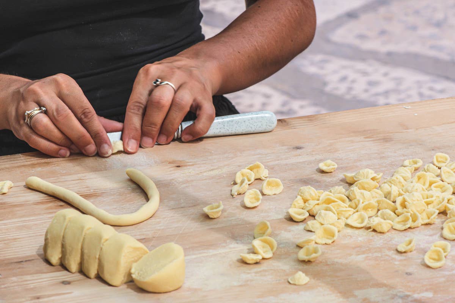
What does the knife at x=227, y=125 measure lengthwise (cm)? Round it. 21
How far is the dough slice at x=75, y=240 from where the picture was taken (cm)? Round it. 71
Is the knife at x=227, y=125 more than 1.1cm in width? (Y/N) Y
